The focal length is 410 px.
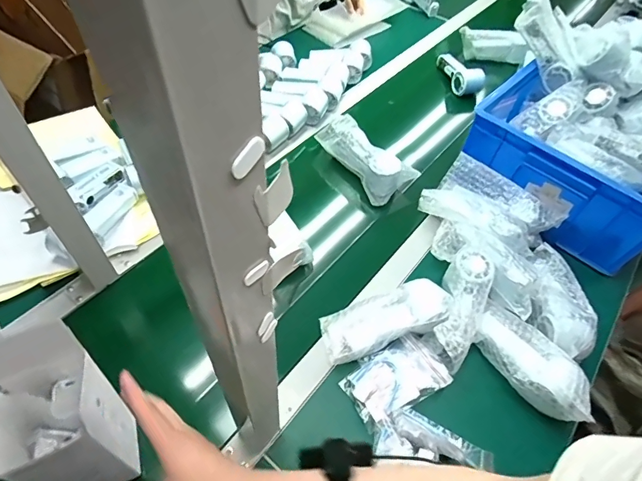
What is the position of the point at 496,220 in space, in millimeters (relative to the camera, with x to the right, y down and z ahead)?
(288, -33, 675)

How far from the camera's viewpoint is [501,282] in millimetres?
628

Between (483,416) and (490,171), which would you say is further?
(490,171)

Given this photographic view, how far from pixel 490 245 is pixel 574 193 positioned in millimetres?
159

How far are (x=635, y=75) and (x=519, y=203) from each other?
31.6 centimetres

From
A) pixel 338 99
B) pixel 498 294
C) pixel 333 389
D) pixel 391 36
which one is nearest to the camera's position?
pixel 333 389

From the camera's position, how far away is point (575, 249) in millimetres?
720

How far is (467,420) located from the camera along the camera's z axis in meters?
0.594

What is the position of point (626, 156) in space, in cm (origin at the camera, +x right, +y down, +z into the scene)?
(53.0, -14.6, 71.5)

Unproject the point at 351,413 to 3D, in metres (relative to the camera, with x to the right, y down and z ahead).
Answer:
(0.039, 0.225, 0.537)

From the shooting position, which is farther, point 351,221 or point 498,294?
point 351,221

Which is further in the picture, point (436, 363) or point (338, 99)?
point (338, 99)

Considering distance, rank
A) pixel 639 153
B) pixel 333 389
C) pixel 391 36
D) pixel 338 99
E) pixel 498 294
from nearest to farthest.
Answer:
pixel 333 389 → pixel 498 294 → pixel 639 153 → pixel 338 99 → pixel 391 36

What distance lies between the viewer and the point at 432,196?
0.710 metres

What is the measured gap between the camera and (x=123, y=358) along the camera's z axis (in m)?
0.549

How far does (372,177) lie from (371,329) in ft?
1.012

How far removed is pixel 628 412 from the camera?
3.046ft

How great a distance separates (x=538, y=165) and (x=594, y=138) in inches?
6.00

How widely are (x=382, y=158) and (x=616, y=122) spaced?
16.96 inches

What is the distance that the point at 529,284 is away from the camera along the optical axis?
2.011ft

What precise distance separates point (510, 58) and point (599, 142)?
0.470m

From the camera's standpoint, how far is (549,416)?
21.17 inches

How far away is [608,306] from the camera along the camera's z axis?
70.0 cm
